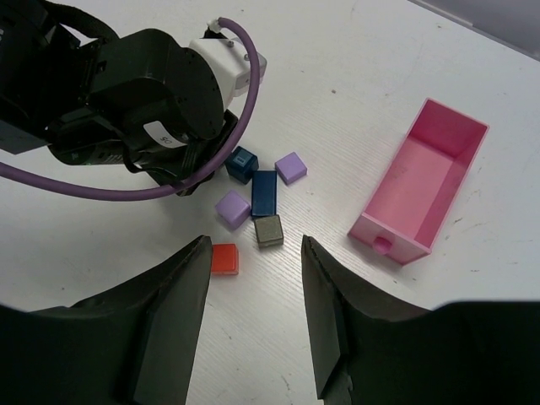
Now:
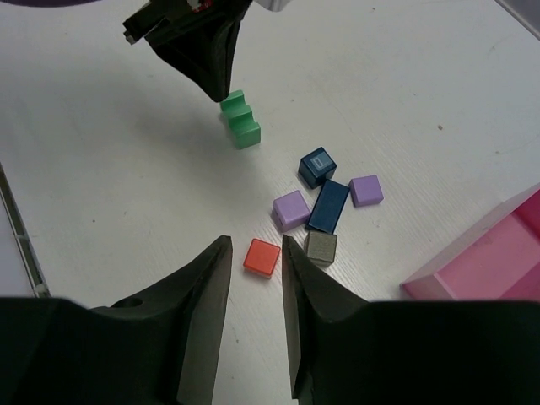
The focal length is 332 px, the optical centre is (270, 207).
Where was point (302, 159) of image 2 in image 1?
[226, 163]
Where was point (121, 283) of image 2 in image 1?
hidden
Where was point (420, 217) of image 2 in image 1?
[344, 172]
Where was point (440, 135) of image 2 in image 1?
[336, 97]
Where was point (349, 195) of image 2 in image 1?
[278, 176]
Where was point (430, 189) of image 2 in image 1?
[344, 145]
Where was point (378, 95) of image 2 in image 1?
[272, 83]
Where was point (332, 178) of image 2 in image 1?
[259, 168]
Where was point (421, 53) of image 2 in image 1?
[295, 34]
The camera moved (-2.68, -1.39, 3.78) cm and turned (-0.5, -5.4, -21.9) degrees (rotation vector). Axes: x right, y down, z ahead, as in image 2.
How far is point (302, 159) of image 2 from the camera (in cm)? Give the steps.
Match in image 1: (226, 163)
Lens distortion: small
With the camera's turn undone = (226, 163) rotated by (0.5, 5.4, 21.9) degrees = (277, 153)
Shift in x = 277 - 302 = -25 px
Pixels from centre = 277 - 270 = 7 px
Depth = (focal length * move right - pixels from centre * move ahead) / shift = (332 * (-2.68) - 7 * 3.78) / (-25) = (-889.76 - 26.46) / (-25) = -916.22 / (-25) = 36.6 cm
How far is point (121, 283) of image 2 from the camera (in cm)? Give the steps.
Match in image 1: hidden, so can't triangulate
Depth by eye ~ 34.1 cm
